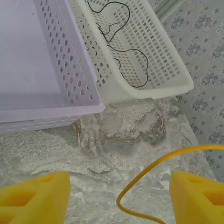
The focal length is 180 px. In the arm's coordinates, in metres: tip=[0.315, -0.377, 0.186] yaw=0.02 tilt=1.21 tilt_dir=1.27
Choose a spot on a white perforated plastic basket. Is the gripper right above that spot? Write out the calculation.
White perforated plastic basket: pixel (171, 77)
Going straight down, the gripper lands at: (20, 215)
Error right in the picture ≈ 0.231 m
Error up in the picture ≈ 0.308 m
Picture right, in the arm's axes = (cos(yaw), sin(yaw)) = (cos(0.02), sin(0.02)) = (1.000, 0.020)
Picture up, in the arm's axes = (-sin(yaw), cos(yaw)) = (-0.020, 1.000)
Move = error right × picture right + error up × picture up = 0.231 × (1.000, 0.020) + 0.308 × (-0.020, 1.000) = (0.225, 0.313) m
Target = tip + move = (0.315, -0.377) + (0.225, 0.313) = (0.540, -0.064) m
Distance to move = √(0.225² + 0.313²) = 0.385 m
Lined up (within 0.02 m)? 0.385 ≥ 0.02, so no
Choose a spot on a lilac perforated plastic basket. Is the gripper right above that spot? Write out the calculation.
Lilac perforated plastic basket: pixel (75, 74)
Going straight down, the gripper lands at: (20, 215)
Error right in the picture ≈ 0.006 m
Error up in the picture ≈ 0.179 m
Picture right, in the arm's axes = (cos(yaw), sin(yaw)) = (cos(0.02), sin(0.02)) = (1.000, 0.020)
Picture up, in the arm's axes = (-sin(yaw), cos(yaw)) = (-0.020, 1.000)
Move = error right × picture right + error up × picture up = 0.006 × (1.000, 0.020) + 0.179 × (-0.020, 1.000) = (0.002, 0.179) m
Target = tip + move = (0.315, -0.377) + (0.002, 0.179) = (0.317, -0.198) m
Distance to move = √(0.002² + 0.179²) = 0.179 m
Lined up (within 0.02 m)? 0.179 ≥ 0.02, so no
